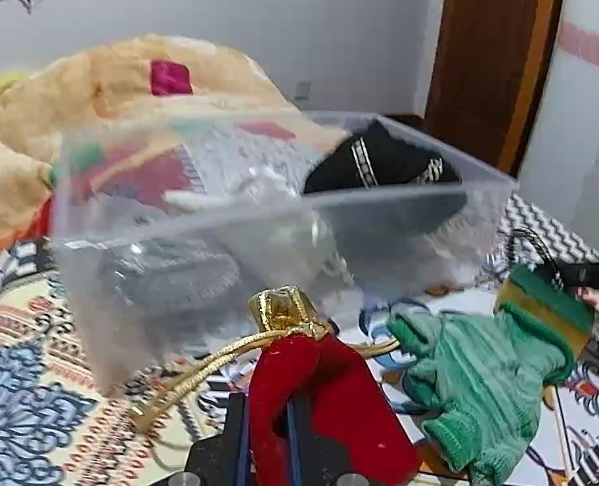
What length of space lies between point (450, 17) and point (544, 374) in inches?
93.06

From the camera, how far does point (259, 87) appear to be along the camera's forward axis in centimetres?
85.1

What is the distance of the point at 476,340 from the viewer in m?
0.164

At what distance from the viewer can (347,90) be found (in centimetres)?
207.5

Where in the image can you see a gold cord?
[198, 378]

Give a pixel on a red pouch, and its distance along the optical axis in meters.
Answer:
(335, 398), 0.133 meters

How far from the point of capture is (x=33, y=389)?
0.149 metres

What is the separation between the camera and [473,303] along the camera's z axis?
0.241m

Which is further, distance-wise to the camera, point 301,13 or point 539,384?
point 301,13

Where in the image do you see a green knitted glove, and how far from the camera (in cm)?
[479, 378], 14.7 cm

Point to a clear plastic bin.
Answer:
(270, 247)

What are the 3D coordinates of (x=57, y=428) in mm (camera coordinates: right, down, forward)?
(-102, 75, 135)

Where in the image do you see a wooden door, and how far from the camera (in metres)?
(499,12), 1.653 metres

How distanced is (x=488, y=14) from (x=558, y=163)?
1.103m

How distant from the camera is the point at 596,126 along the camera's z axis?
3.232 ft

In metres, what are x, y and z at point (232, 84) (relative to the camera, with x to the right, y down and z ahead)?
(-0.135, -0.344, 0.811)

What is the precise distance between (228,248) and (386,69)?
2271mm

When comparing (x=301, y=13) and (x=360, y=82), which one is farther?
(x=360, y=82)

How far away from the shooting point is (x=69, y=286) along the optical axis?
0.125 meters

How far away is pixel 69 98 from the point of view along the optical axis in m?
0.623

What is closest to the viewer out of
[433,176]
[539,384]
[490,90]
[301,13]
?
[539,384]

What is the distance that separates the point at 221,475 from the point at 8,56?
1.620m
